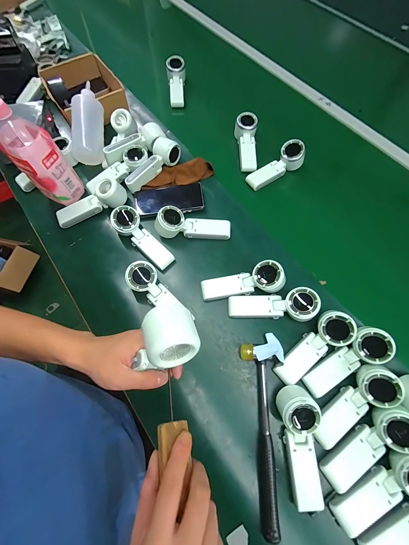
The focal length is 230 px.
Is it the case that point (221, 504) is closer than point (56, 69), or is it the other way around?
point (221, 504)

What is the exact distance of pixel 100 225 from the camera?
54.8 centimetres

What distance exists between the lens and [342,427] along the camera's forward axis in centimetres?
37.7

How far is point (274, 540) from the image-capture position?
32.7 centimetres

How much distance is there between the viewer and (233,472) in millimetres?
374

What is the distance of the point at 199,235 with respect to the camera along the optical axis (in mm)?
522

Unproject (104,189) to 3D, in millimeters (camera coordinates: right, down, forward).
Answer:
(-227, -190, 530)

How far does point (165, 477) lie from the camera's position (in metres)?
0.208

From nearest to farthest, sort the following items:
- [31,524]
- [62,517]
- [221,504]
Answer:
[31,524] < [62,517] < [221,504]

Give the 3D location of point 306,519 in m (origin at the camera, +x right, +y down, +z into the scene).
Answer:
(0.153, 0.370, 0.348)

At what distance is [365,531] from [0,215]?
1.912 m

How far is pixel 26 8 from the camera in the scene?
903mm

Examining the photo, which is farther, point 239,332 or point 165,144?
point 165,144

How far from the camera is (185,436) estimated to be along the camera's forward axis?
0.237m

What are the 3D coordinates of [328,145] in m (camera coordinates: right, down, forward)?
(0.438, -0.447, 0.820)

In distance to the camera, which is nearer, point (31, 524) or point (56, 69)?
point (31, 524)

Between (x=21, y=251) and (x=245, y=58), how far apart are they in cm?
127.0

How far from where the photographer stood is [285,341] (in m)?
0.447

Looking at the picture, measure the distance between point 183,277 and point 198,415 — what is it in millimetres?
263

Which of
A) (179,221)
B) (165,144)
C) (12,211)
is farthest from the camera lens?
(12,211)

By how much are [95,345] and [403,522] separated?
19.89 inches

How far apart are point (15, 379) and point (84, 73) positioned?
0.877 m

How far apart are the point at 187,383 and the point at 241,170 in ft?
1.697
